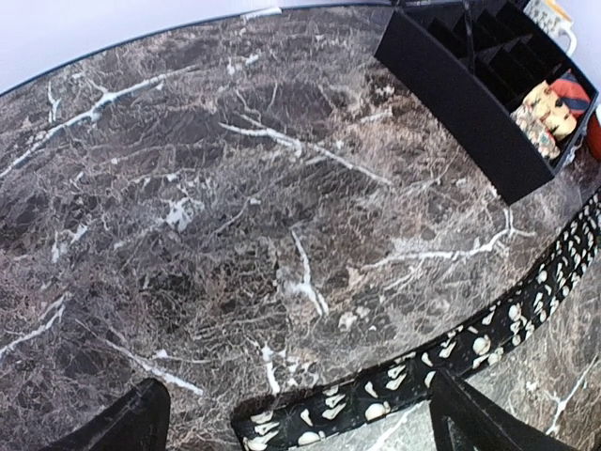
Query: Could you estimate how far the point at (95, 309) is from the camera (inches)?
Result: 8.5 inches.
Query: How much distance separates the camera from the point at (291, 359) (inches)?
Result: 9.0 inches.
Query: Tell which is farther away: the point at (282, 118) or the point at (461, 27).
Result: The point at (461, 27).
Query: the point at (100, 47) or the point at (128, 357) nearer to camera
Result: The point at (128, 357).
Query: Are the camera and the point at (412, 322) more than 5 inches apart? Write 1 for yes and 0 for no.
Result: 1
